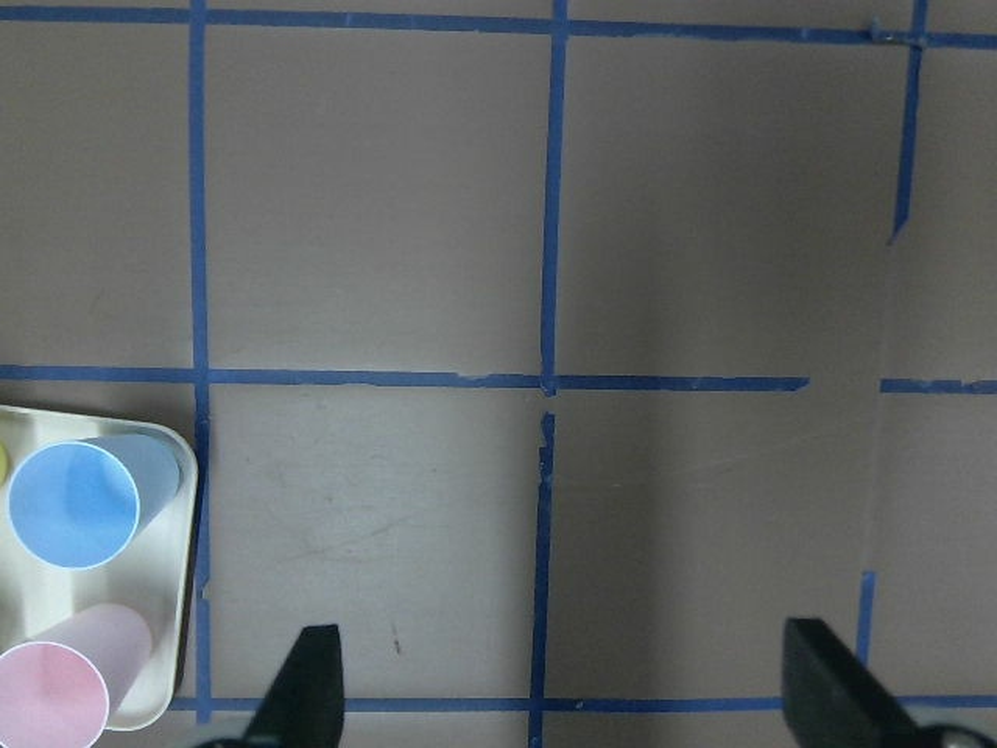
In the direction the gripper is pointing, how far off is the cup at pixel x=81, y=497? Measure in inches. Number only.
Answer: 11.9
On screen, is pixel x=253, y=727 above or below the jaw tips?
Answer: Below.
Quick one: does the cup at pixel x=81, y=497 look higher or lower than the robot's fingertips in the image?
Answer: Higher.
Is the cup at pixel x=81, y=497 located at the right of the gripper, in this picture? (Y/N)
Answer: N.
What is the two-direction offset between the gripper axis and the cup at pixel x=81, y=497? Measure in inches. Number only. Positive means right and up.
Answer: (-11.4, -2.2)
